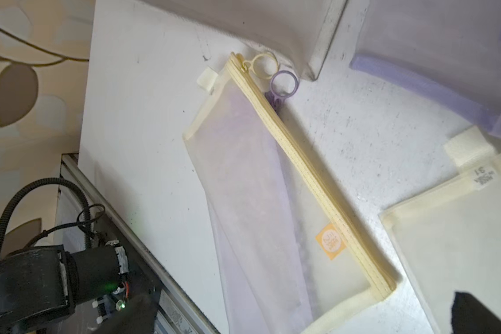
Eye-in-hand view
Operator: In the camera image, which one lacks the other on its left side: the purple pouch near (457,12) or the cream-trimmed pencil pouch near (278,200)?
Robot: the cream-trimmed pencil pouch
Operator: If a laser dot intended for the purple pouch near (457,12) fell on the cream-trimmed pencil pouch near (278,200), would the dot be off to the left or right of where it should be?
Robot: left
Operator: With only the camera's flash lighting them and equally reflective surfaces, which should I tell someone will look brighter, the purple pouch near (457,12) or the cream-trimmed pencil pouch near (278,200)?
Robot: the purple pouch
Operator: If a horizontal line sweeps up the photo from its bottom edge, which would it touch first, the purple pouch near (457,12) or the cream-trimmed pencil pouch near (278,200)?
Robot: the cream-trimmed pencil pouch
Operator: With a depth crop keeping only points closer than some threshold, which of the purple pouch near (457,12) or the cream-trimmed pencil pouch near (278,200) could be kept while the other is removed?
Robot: the purple pouch
